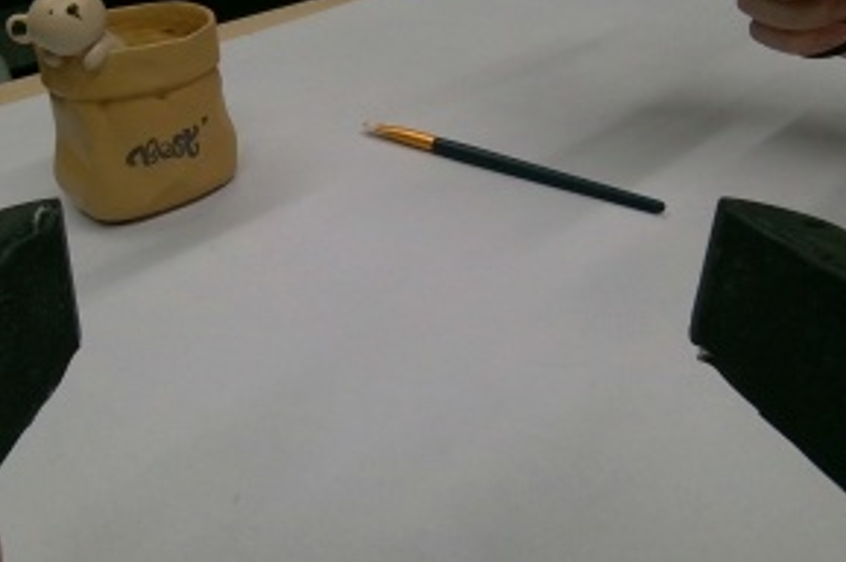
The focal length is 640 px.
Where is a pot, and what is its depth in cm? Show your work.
Position in the image: (141, 112)
Opposite edges: (54, 109), (218, 56)
Size in the image = sqrt((218 - 54)^2 + (109 - 56)^2) = 172 px
Actual size ≈ 7.2 cm
Distance from the camera = focal length * actual size / size in the image = 640 * 7.2 / 172 = 26.8 cm
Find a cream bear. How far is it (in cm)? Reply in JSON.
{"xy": [65, 16], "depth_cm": 23.1}
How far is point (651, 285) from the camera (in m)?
0.236
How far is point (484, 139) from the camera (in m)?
0.336
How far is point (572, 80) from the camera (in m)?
0.390
